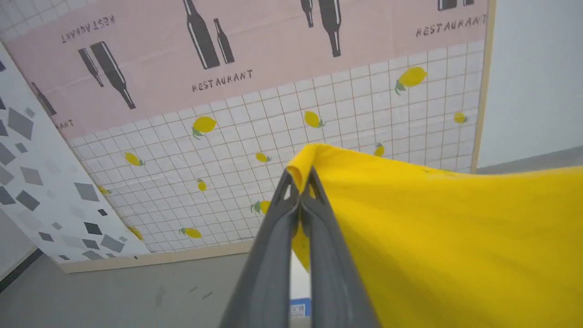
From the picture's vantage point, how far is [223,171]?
2.365ft

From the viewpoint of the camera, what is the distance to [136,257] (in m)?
0.940

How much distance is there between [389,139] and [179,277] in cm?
94.5

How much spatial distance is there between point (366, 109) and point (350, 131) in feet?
0.250

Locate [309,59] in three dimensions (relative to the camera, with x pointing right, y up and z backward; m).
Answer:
(0.049, 0.247, -0.565)

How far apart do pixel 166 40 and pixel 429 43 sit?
0.658 metres

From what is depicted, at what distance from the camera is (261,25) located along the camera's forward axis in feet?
1.741

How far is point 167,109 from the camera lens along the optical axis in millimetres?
628

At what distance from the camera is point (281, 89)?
60.0 cm

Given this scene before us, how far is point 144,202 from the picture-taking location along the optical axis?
79.0 centimetres

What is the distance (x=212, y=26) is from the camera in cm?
53.2

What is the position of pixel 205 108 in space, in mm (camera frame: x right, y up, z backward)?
(-240, 136, -626)

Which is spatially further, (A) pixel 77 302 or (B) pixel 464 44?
(A) pixel 77 302

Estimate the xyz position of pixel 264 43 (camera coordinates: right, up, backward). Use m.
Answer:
(-0.065, 0.279, -0.549)

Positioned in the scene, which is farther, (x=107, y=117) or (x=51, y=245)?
(x=51, y=245)

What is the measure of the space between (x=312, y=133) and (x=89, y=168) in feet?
2.474

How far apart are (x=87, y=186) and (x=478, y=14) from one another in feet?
4.183

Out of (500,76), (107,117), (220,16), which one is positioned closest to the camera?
(220,16)

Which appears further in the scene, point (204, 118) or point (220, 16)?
point (204, 118)

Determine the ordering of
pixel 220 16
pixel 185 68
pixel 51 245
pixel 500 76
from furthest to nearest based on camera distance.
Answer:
1. pixel 51 245
2. pixel 500 76
3. pixel 185 68
4. pixel 220 16

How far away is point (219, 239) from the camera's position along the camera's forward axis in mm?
875

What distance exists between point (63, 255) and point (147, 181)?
68.6 centimetres

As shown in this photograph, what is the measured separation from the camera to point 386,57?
560 mm
